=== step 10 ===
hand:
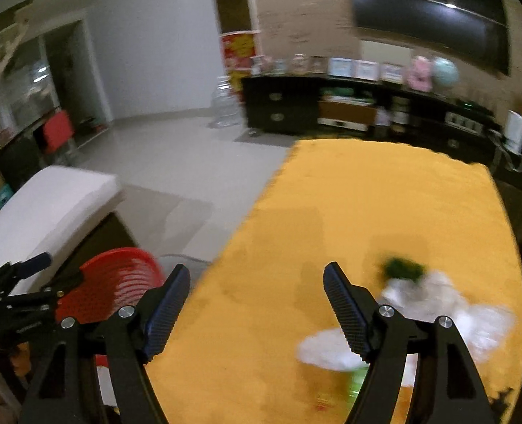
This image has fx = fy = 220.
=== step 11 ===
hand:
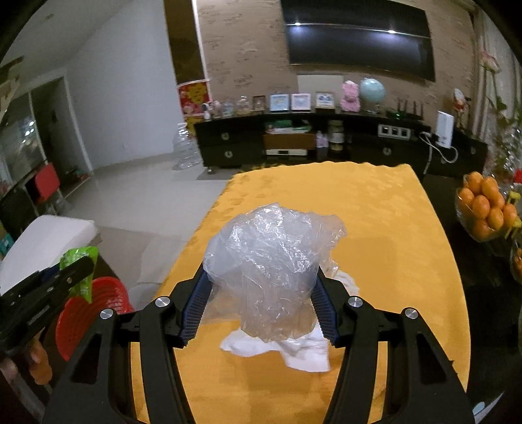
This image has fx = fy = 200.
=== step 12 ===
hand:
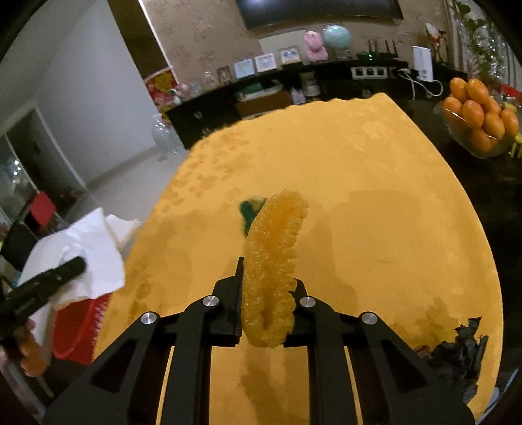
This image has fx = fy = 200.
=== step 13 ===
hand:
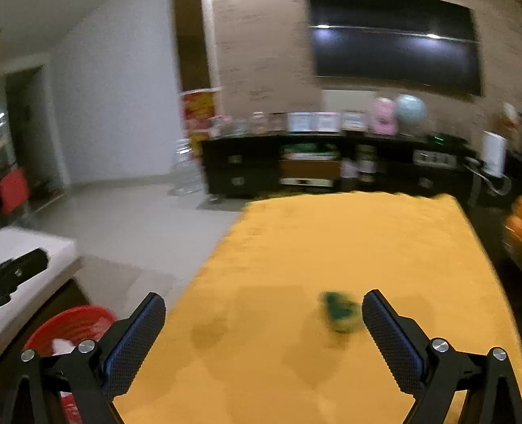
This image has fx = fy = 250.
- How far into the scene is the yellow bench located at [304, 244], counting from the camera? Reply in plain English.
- 44.2cm.
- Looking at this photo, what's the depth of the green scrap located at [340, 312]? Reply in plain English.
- Depth: 26.3cm.
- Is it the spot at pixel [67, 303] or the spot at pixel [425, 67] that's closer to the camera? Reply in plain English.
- The spot at pixel [67, 303], it seems.
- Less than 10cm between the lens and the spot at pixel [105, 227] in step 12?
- no
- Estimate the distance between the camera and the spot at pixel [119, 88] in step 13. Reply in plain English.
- 195.9cm from the camera.
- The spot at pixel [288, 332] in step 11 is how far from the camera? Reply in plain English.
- Somewhere near 9.5cm.
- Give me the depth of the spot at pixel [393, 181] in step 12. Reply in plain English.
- Roughly 21.9cm.
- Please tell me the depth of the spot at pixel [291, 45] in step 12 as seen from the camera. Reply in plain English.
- I'd estimate 110.9cm.
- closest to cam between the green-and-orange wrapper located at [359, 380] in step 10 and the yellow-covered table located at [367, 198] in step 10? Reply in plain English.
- Looks like the green-and-orange wrapper.
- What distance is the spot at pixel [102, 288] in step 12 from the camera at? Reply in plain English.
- Close to 14.0cm.
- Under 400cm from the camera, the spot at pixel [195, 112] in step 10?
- yes
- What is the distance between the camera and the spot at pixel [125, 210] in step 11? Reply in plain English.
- It's 137.5cm away.
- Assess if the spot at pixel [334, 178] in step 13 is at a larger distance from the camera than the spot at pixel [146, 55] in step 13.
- no
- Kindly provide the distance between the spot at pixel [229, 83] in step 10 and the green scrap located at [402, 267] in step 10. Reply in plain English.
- They're about 185.9cm apart.
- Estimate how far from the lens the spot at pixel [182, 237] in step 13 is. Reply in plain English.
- Close to 130.9cm.
